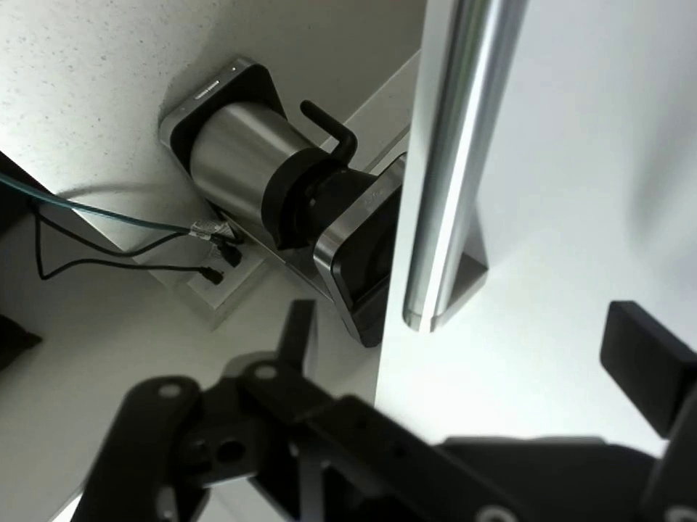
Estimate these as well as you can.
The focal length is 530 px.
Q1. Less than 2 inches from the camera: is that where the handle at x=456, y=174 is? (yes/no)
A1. no

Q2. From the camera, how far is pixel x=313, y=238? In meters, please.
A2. 0.65 meters

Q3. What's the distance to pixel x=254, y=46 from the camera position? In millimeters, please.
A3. 738 millimeters

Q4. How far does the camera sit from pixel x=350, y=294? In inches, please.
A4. 25 inches

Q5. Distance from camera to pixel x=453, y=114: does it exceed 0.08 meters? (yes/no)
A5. yes

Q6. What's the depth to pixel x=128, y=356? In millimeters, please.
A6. 895 millimeters

